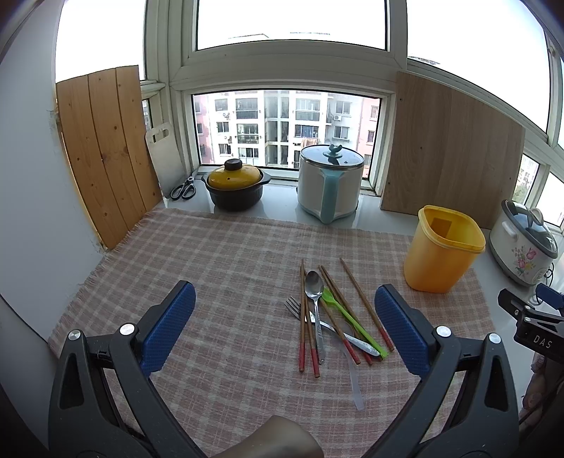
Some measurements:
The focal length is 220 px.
Operator: Compute the real length of the yellow lid located at x=233, y=175. Measure in mm. Number only.
Robot: 140
Operator: The yellow lid located at x=233, y=175 or the yellow tub located at x=439, y=264, farther from camera?
Robot: yellow lid
Operator: Please report the distance between the lens and the metal fork located at x=292, y=305. Measure in mm. Number only.
Robot: 348
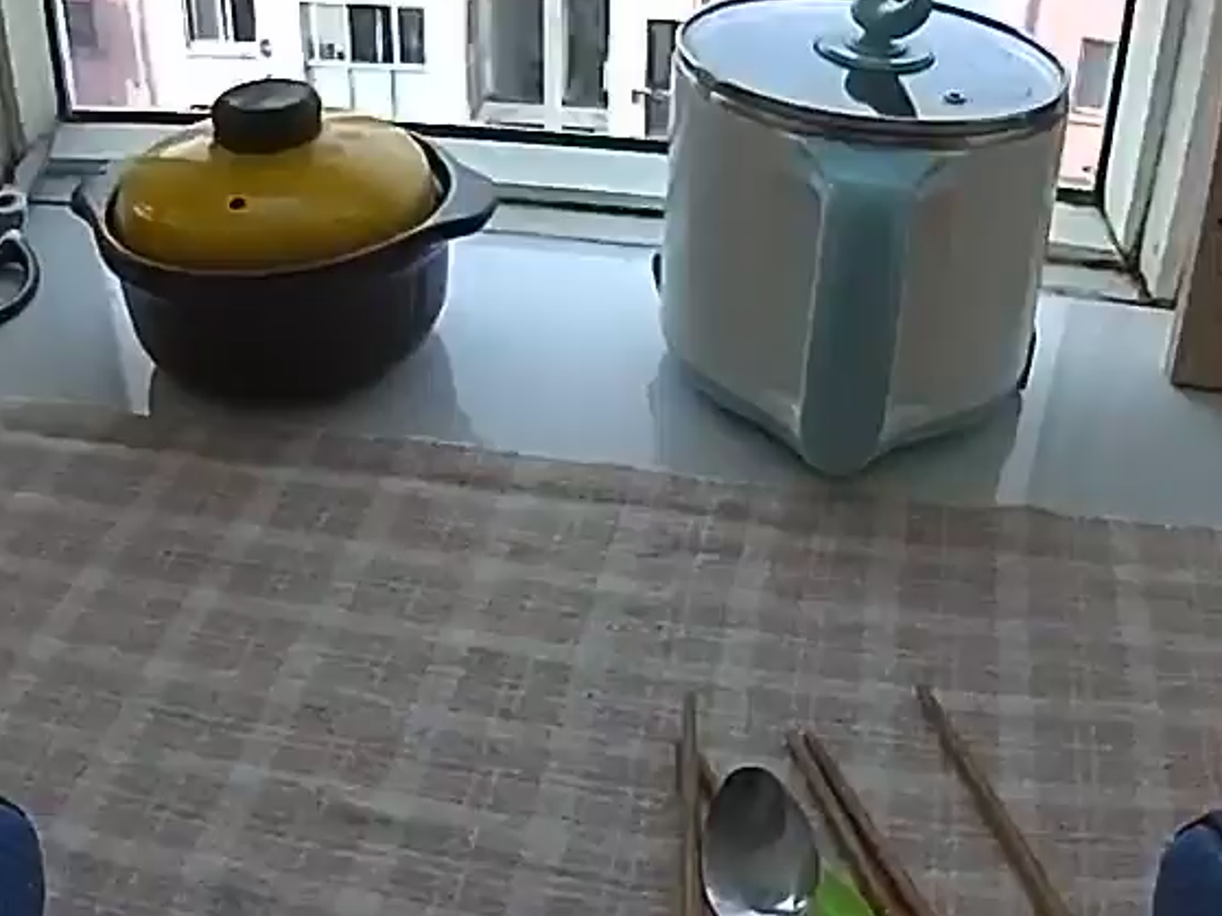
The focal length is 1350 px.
Operator: The yellow lid located at x=269, y=186 or the metal spoon located at x=755, y=838, farther from camera?
Robot: yellow lid
